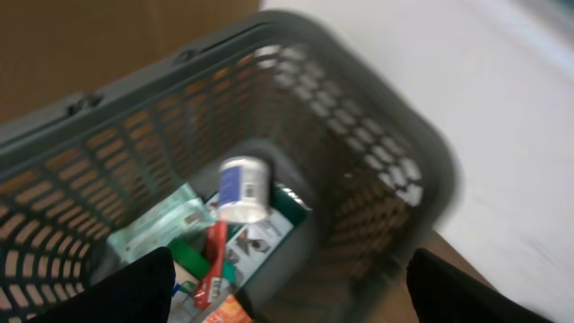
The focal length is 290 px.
[request] Identify the one closer to the camera: pixel <206, 68> or pixel <271, 98>.
[reply] Pixel <206, 68>, I think.
[request] Need the farther of pixel <556, 175> and pixel <155, 66> from the camera.
[reply] That would be pixel <556, 175>.
[request] Along the viewing direction, how far away is pixel <558, 235>? Measure in centimeters.
[reply] The depth is 42 cm.
[request] distance camera pixel <189, 148>
Measure in centimeters.
[reply] Around 41 cm.
